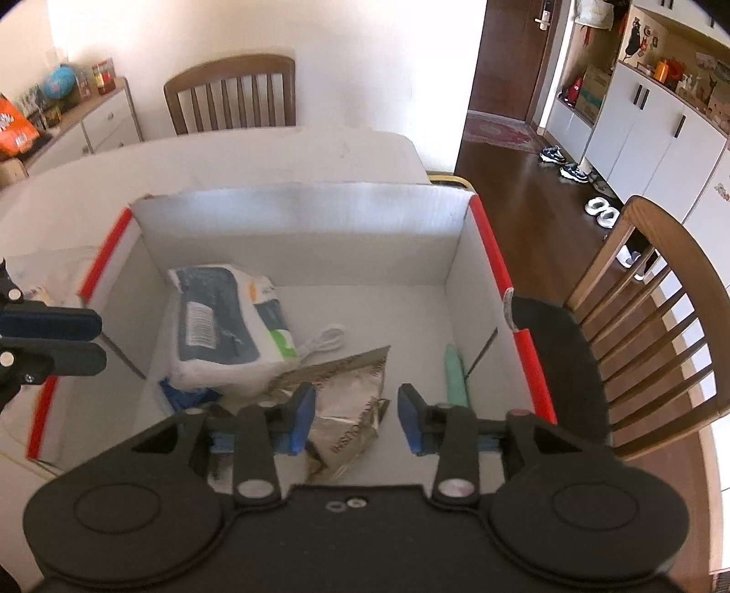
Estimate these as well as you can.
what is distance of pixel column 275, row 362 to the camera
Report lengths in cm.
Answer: Maybe 21.5 centimetres.
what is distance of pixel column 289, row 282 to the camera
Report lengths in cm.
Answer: Maybe 30.8 centimetres.
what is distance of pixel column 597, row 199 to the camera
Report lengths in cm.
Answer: Maybe 165.0 centimetres.
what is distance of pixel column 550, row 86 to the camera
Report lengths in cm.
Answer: Maybe 195.5 centimetres.
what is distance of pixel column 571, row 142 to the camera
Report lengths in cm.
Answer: Maybe 194.4 centimetres.
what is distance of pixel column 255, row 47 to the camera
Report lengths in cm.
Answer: Maybe 84.7 centimetres.
